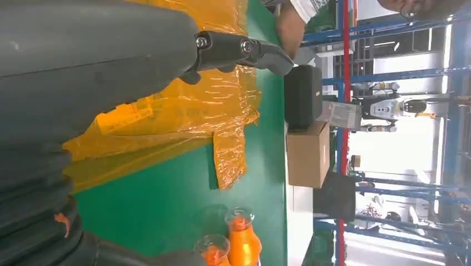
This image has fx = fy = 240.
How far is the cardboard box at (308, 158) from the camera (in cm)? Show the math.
Physical span ≈ 21.1 cm
Edge pixels: (308, 129), (308, 187)
Apparent span = 187 − 129 = 58 px
Distance = focal length × physical span ÷ apparent span = 240 × 21.1 ÷ 58 = 87.3 cm
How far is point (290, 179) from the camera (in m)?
0.891
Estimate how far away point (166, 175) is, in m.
0.346
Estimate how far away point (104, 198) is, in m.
0.261
